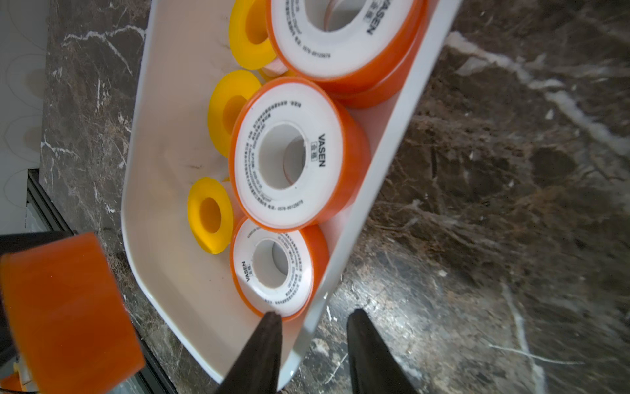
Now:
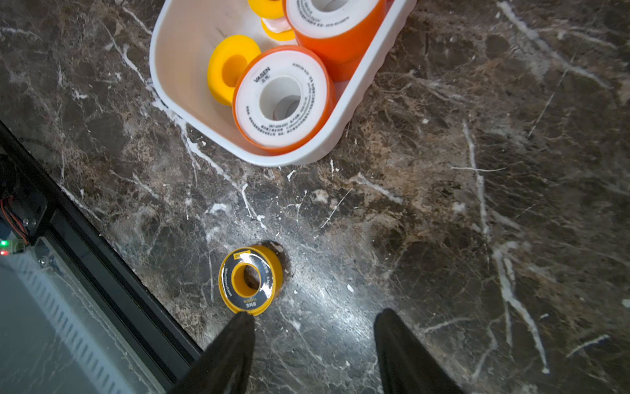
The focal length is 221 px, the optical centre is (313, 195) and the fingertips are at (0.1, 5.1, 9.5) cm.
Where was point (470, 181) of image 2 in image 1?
[520, 369]
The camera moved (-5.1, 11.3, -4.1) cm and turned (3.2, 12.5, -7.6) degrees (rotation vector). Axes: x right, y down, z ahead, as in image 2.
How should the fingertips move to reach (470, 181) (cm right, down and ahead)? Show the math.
In image 1: (520, 369)
Lens distortion: small
Without the rotation = (520, 369) rotated by (-3.2, -12.5, 7.6) degrees = (429, 382)
Disparity in y = 382 - 181 = 201 px
Pixels from centre = 382 - 195 = 187 px
Depth = (focal length · move down - pixels from centre · move ahead) / disparity = (221 · 11.3 - 187 · (-4.1)) / 201 = (2497.3 - (-766.7)) / 201 = 3264 / 201 = 16.2 cm
Right of the camera = (x - centre x) · depth / focal length = (470 - 313) · 16.2 / 221 = 11.5 cm
Down from the camera = (y - centre y) · depth / focal length = (181 - 195) · 16.2 / 221 = -1.0 cm
From the fingertips = (right, down, depth) - fingertips = (11.5, -1.0, 16.2) - (0.1, 5.1, 9.5) = (11.4, -6.1, 6.7) cm
Between the fingers? no
